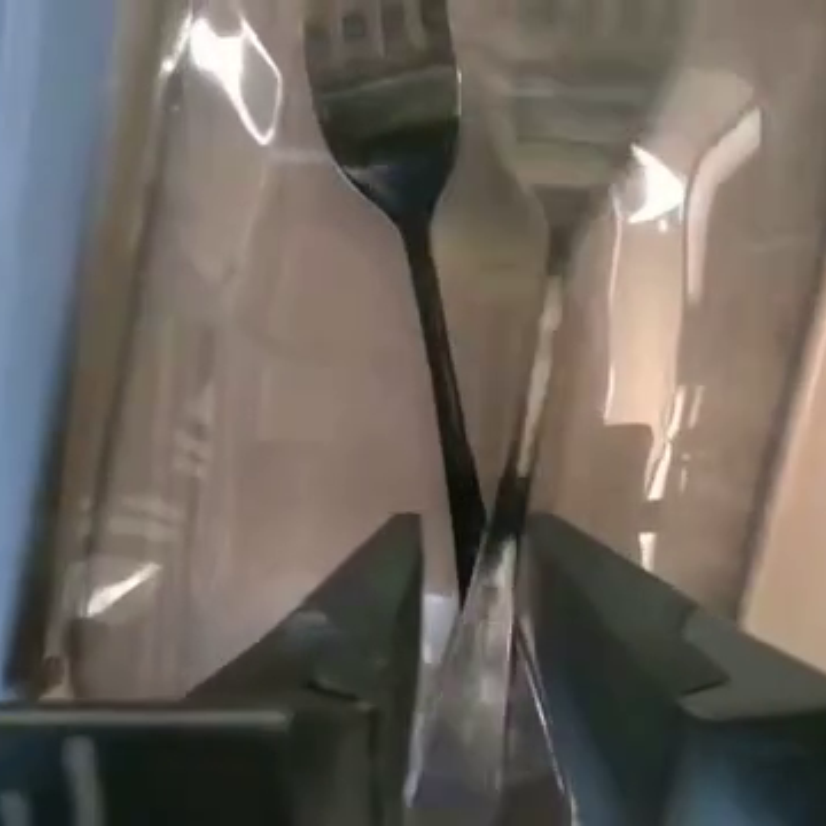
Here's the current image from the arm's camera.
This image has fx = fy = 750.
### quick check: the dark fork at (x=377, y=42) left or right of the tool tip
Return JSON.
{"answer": "left"}

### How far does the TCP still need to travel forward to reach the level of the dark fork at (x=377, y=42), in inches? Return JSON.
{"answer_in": 1.2}

